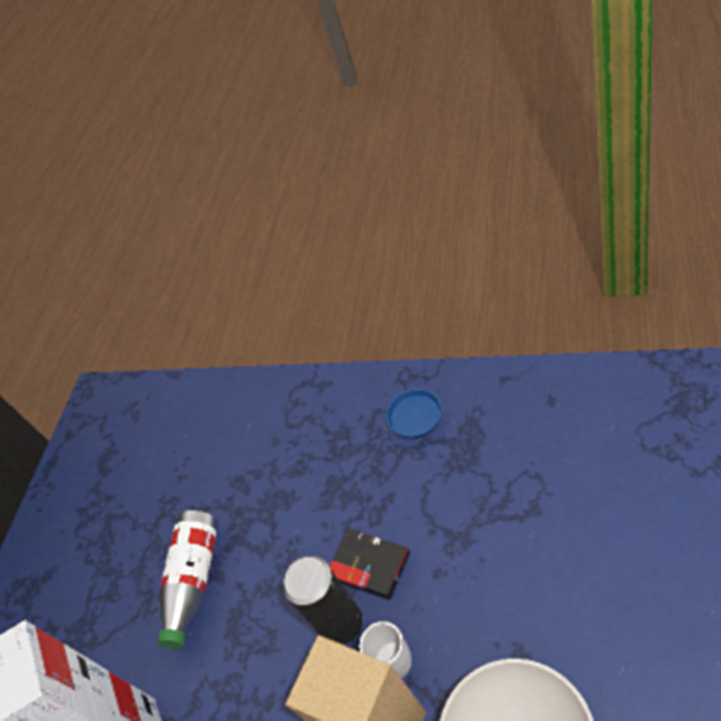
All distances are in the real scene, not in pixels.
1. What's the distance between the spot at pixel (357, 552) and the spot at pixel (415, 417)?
20.8 cm
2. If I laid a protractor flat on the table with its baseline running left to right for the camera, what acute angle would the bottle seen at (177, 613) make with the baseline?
86 degrees
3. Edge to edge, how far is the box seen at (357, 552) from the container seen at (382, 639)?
4.8 cm
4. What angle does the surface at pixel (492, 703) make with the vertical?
43 degrees
